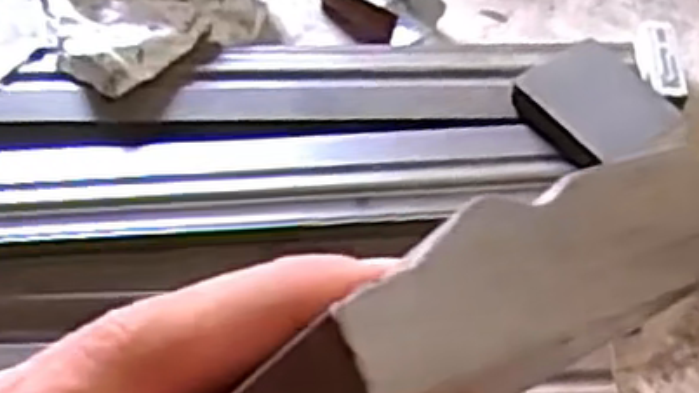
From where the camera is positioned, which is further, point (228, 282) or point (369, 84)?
point (369, 84)

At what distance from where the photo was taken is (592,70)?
0.74 meters

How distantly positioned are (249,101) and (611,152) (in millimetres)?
261

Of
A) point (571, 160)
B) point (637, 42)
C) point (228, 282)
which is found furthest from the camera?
point (637, 42)

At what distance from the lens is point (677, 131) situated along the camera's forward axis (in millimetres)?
713

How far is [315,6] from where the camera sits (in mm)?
886

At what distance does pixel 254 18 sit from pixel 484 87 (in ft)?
0.66

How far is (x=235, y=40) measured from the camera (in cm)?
85.0

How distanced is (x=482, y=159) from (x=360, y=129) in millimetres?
93

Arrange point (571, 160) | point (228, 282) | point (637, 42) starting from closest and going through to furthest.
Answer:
1. point (228, 282)
2. point (571, 160)
3. point (637, 42)

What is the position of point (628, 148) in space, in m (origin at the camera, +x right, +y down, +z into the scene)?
(0.185, -0.032, 0.713)

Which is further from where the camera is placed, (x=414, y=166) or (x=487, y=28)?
(x=487, y=28)

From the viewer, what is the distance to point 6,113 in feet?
2.66

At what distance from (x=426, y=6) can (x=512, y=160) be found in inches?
7.46

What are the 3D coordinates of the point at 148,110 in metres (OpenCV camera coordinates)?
(-0.143, -0.061, 0.798)

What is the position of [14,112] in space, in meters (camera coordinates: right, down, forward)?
(-0.240, -0.060, 0.809)

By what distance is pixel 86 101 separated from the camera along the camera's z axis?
2.649 feet

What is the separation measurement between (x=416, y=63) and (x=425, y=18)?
0.289 feet

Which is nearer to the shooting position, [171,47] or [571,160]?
[571,160]

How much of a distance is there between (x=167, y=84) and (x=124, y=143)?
0.06 metres

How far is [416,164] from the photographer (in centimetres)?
75.9

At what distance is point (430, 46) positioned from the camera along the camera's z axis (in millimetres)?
862

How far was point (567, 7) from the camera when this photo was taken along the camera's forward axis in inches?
34.16
